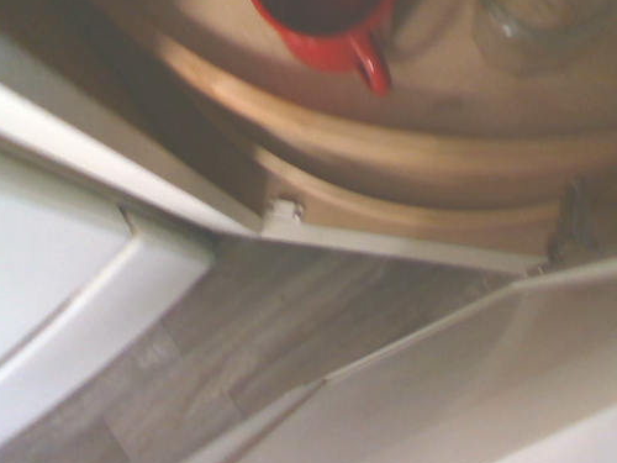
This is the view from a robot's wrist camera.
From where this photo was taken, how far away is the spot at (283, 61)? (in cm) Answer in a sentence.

Its depth is about 49.9 cm.

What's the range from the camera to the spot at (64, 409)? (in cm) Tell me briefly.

Looks like 95.5 cm.

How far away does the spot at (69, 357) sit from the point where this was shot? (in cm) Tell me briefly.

Somewhere near 74.5 cm.

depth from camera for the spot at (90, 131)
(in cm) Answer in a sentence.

I'd say 39.0 cm.

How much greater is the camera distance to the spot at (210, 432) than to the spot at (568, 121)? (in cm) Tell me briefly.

Close to 45.7 cm.

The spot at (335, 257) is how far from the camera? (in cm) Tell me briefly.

Roughly 92.4 cm from the viewpoint.

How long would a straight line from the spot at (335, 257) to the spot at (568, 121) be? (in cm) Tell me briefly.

Roughly 48.3 cm in a straight line.

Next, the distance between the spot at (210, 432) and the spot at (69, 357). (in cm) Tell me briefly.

Straight line: 24.8 cm.

